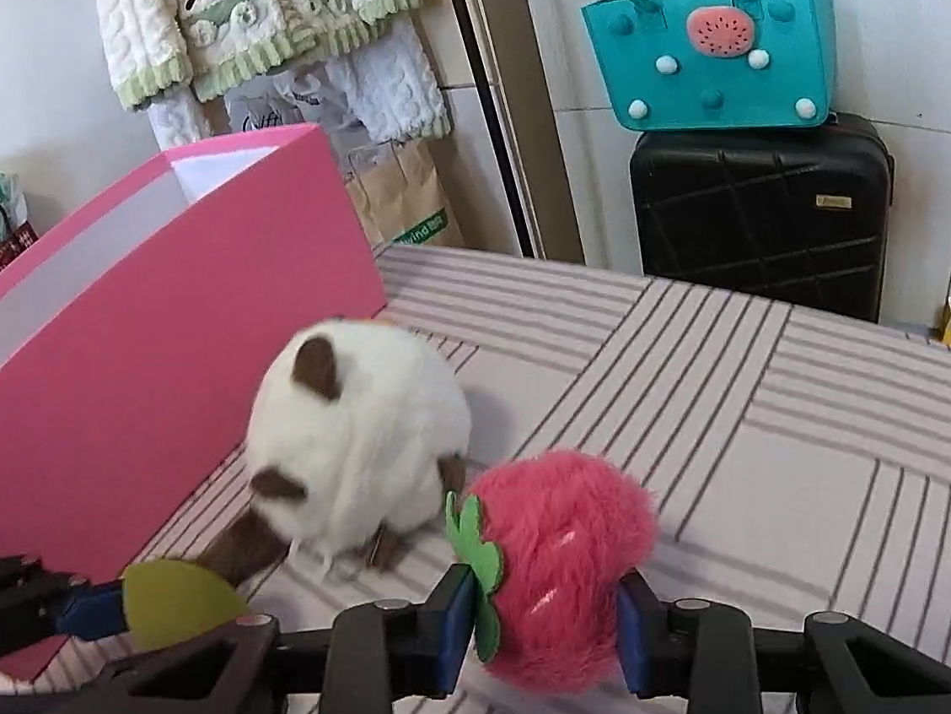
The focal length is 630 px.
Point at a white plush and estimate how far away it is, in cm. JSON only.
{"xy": [366, 452], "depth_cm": 18.9}
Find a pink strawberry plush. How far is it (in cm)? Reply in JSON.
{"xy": [548, 532], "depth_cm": 13.6}
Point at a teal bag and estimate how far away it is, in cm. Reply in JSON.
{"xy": [707, 45], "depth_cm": 64.0}
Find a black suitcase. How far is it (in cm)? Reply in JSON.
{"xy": [778, 213], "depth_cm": 73.9}
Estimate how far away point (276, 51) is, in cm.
83.2
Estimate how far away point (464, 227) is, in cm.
144.0
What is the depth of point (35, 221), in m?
1.079
